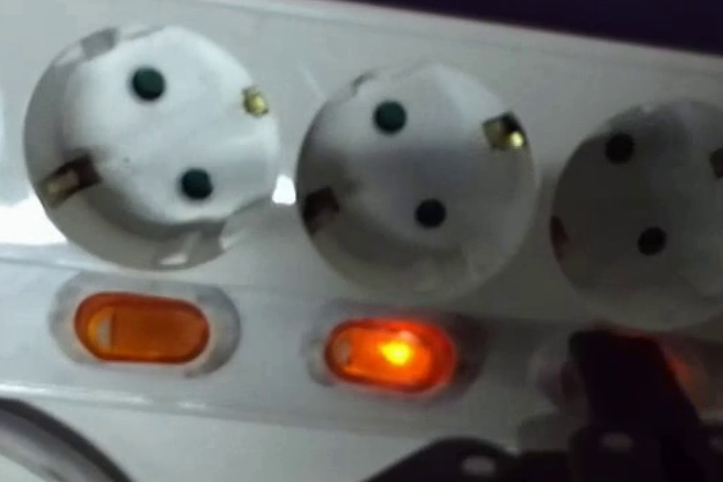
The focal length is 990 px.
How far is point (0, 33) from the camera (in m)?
0.15
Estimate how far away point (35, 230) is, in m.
0.16
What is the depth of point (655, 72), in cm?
15.9
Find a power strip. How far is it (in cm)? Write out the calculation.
Location: (52, 132)
Edges: (384, 432), (443, 19)
Apparent span = sqrt((443 - 384)**2 + (432 - 19)**2) = 417 px
True span ~ 7.5 cm
Depth = focal length * true span / apparent span = 990 * 7.5 / 417 = 17.8 cm
